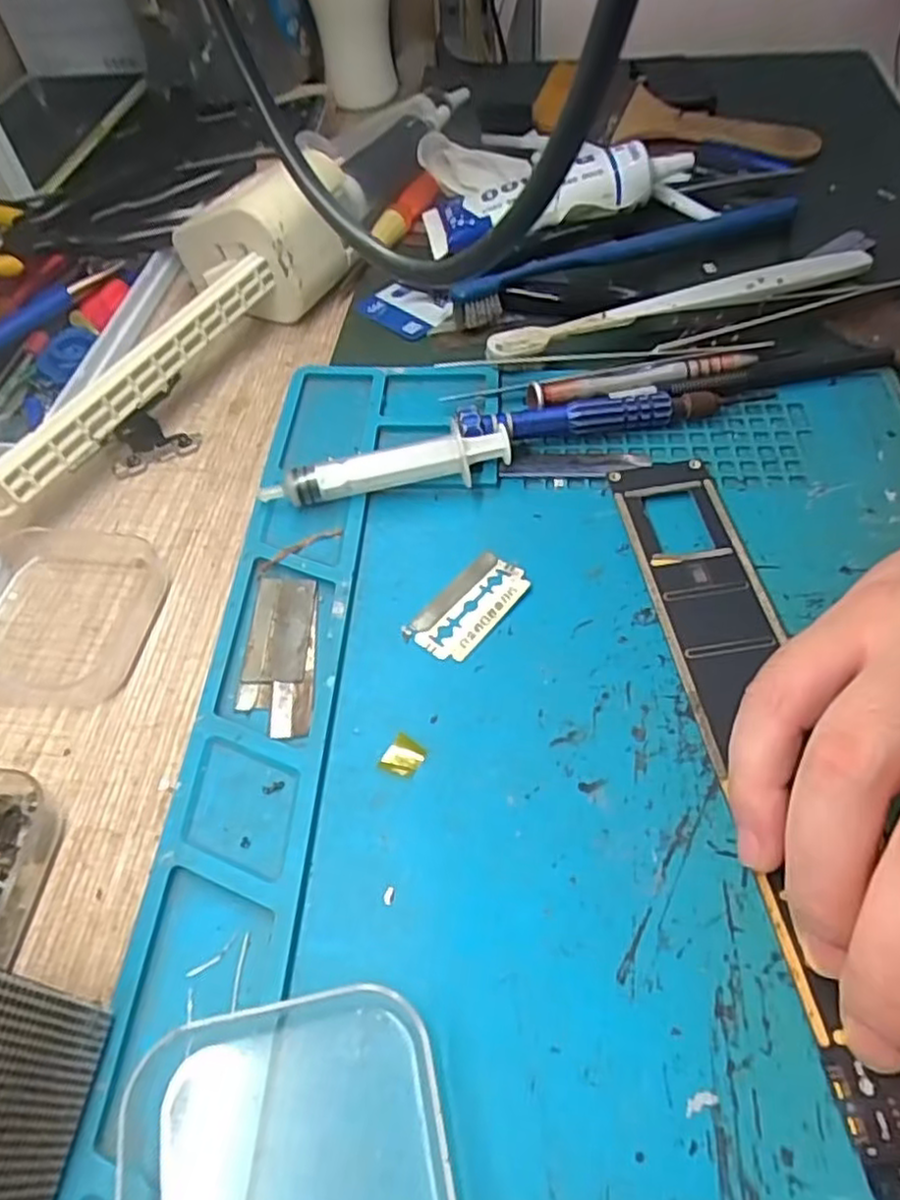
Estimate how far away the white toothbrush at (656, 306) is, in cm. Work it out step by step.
Opposite edges: (485, 355), (873, 258)
Real size across the view: about 17.3 cm
Size in pixels = sqrt((873 - 485)^2 + (355 - 258)^2) = 400 px
Focal length: about 710 px
Depth = focal length * real size / size in pixels = 710 * 17.3 / 400 = 30.7 cm
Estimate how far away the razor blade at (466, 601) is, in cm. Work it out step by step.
Opposite edges: (427, 653), (517, 566)
Real size across the view: about 4.1 cm
Size in pixels = sqrt((517 - 427)^2 + (653 - 566)^2) = 125 px
Depth = focal length * real size / size in pixels = 710 * 4.1 / 125 = 23.3 cm
